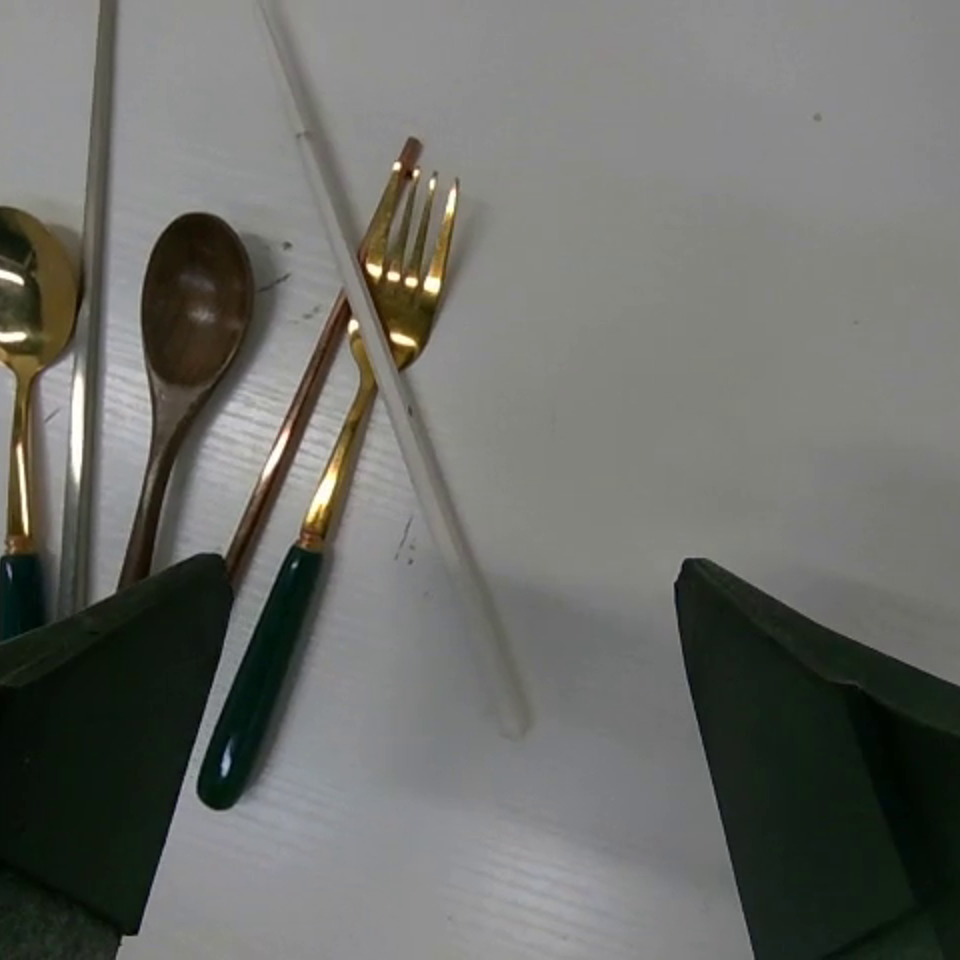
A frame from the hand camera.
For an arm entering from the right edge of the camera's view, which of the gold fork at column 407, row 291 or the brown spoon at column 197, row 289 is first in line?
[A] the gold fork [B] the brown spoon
A
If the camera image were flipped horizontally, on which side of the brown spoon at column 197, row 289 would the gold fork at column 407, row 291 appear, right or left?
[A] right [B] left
B
